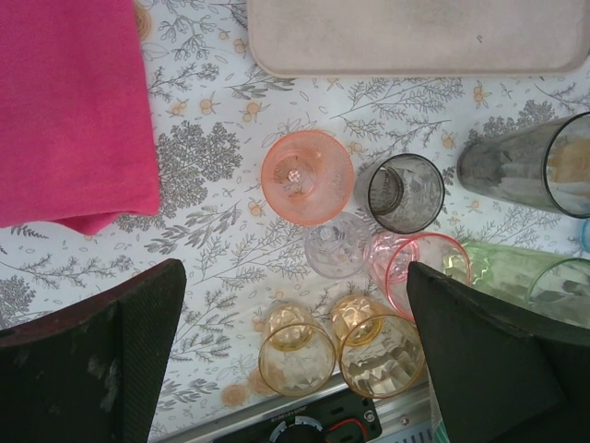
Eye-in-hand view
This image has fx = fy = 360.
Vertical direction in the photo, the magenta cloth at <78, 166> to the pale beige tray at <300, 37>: up.
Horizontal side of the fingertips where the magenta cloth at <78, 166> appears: left
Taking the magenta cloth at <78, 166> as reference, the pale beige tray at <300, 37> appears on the right side in the photo.
